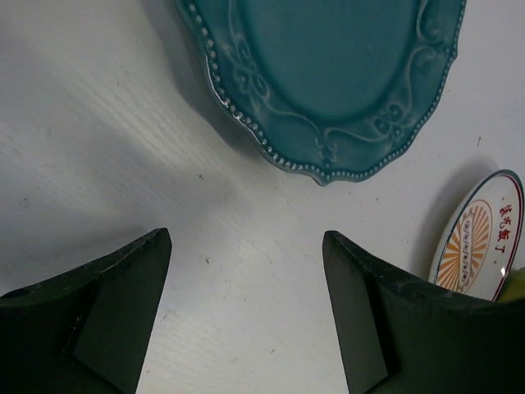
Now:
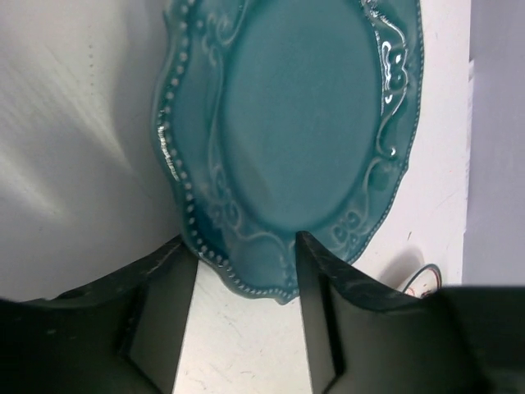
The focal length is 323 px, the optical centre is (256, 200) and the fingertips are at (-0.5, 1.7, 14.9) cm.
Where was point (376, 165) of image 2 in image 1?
[417, 53]
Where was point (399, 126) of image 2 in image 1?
[441, 8]
